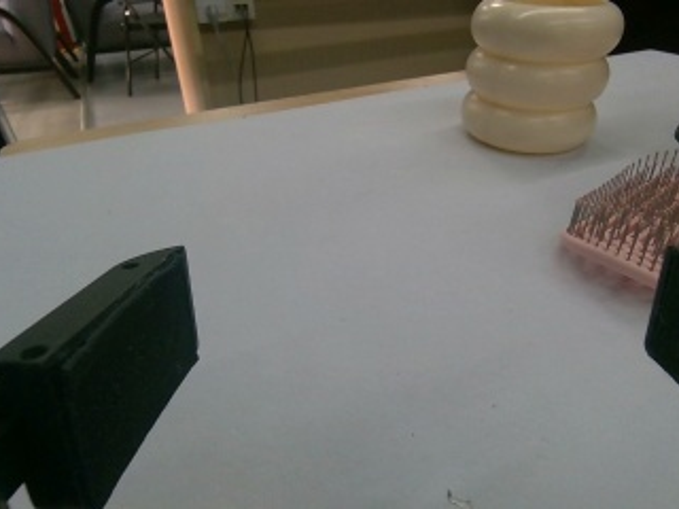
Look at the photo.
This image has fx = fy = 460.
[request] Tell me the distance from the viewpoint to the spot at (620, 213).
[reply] I'd estimate 23.0cm.
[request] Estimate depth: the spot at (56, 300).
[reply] Somewhere near 22.4cm.
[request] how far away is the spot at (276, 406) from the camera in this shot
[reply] The depth is 17.0cm.
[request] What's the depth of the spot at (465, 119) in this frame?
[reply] That's 35.7cm.
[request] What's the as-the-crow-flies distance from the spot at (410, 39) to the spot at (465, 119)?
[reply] Roughly 148.6cm.
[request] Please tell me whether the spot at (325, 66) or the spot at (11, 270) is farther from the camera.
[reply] The farther one is the spot at (325, 66).
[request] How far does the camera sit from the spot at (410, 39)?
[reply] About 166.7cm.
